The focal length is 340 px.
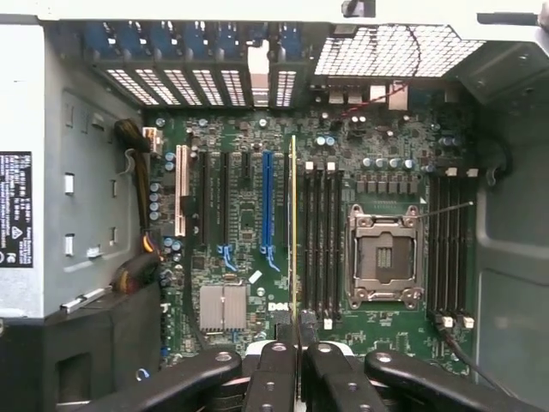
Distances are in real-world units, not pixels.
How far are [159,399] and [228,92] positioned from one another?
0.249 m

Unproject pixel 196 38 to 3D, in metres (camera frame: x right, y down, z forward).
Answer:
(-0.049, -0.108, 0.210)

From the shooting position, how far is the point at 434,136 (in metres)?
0.333

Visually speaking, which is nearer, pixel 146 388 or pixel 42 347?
pixel 146 388

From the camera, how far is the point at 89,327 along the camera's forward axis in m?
0.205

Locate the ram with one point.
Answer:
(293, 241)

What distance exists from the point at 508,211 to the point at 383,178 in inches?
4.36

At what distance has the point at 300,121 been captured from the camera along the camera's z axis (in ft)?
1.087

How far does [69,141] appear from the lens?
0.209 m

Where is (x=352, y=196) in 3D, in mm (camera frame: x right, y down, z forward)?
(78, -13, 332)

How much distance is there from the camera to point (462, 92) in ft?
1.023

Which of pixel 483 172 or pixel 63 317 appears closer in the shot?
pixel 63 317

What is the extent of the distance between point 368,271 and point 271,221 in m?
0.107

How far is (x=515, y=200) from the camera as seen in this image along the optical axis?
0.288 m

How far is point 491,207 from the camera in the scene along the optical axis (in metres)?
0.319

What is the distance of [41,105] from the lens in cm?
18.4

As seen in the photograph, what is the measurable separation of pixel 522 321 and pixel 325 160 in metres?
0.214

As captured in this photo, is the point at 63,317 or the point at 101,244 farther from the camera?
the point at 101,244
